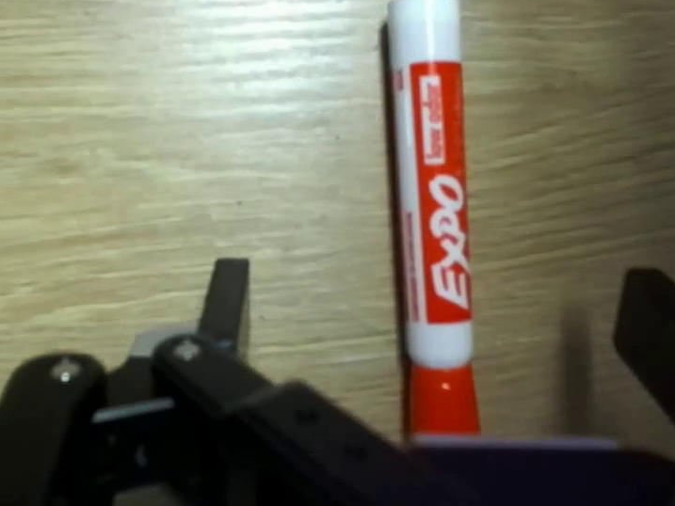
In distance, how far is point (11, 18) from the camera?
0.576ft

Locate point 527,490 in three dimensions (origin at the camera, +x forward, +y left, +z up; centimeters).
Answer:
(9.4, -2.5, -3.1)

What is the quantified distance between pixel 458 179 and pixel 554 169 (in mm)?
40

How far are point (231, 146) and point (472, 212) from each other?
69 mm

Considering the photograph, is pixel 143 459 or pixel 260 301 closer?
pixel 143 459

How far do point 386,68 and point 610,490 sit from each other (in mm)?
128

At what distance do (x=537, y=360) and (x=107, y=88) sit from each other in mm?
140

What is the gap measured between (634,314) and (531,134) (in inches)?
2.45

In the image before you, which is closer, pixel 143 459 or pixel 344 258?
pixel 143 459

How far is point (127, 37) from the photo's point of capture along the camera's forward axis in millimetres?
180

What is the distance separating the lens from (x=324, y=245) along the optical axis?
19.1 cm

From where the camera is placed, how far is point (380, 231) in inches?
7.60

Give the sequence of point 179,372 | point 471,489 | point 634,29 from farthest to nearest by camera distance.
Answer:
1. point 634,29
2. point 179,372
3. point 471,489

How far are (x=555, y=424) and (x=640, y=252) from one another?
0.055m

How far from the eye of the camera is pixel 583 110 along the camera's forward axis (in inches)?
7.80

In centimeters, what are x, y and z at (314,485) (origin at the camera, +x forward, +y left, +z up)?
(8.4, 0.3, -2.8)

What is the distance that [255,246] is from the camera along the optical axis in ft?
0.617

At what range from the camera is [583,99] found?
0.650 ft

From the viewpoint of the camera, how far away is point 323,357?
0.632ft

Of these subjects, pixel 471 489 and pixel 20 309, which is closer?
pixel 471 489

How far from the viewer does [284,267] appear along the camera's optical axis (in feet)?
0.622

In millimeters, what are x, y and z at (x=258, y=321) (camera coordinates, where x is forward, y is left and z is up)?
(189, 22, -19)

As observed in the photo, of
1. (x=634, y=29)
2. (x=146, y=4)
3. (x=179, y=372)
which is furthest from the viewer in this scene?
(x=634, y=29)
